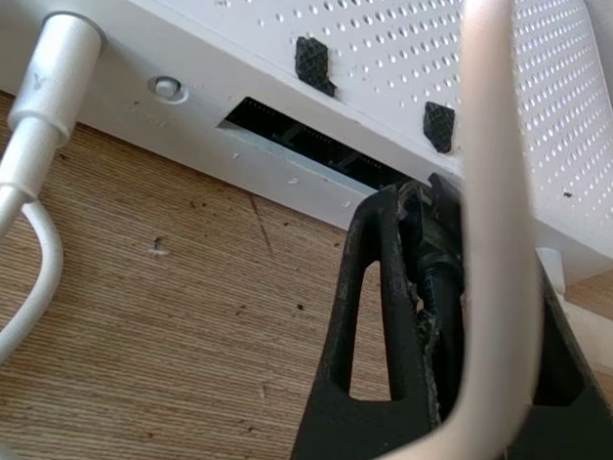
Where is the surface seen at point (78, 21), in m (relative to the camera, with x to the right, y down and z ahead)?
(-0.037, -0.034, 0.109)

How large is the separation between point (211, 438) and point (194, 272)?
3.4 cm

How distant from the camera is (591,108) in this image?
0.633 feet

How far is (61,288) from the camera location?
12.0cm

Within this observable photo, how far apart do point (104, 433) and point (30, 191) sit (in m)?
0.045

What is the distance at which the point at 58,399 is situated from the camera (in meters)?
0.114

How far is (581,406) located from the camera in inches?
3.07

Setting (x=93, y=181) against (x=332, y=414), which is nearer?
(x=332, y=414)

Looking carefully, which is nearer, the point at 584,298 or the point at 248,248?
the point at 248,248

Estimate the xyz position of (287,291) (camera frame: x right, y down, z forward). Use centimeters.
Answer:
(-0.4, 1.4, 14.7)

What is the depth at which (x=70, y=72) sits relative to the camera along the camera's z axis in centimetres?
10.6

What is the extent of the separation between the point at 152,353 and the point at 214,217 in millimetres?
33

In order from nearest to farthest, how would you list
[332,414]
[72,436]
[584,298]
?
[332,414], [72,436], [584,298]

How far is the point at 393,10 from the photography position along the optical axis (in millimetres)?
142

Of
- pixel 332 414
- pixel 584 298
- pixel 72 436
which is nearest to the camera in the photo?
pixel 332 414

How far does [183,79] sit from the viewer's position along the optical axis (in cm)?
12.0

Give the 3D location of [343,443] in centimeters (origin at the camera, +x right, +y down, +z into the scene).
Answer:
(0.5, 2.6, 7.8)

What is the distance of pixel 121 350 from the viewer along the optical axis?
0.123m

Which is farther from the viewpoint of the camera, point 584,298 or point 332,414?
point 584,298

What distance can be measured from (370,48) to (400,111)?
0.58 inches

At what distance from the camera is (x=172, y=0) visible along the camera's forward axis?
0.359 feet

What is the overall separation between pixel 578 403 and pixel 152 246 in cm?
8.8

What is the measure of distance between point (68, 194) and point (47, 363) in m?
0.032
